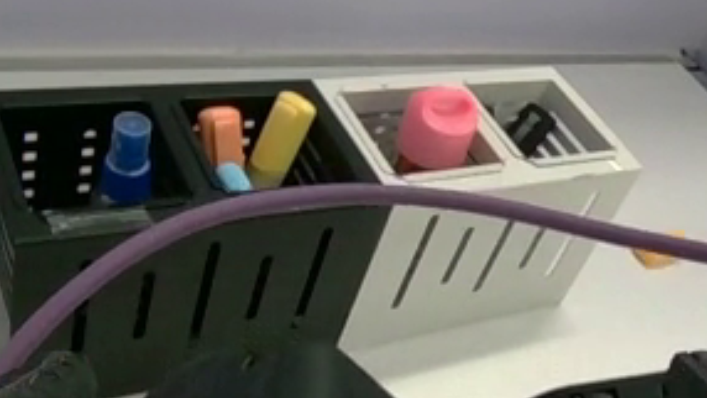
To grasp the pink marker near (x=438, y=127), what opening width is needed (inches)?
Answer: 1.7 in
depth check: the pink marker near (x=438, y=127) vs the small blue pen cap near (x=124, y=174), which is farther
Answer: the pink marker
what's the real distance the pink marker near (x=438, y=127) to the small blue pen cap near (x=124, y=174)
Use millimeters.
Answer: 171 mm
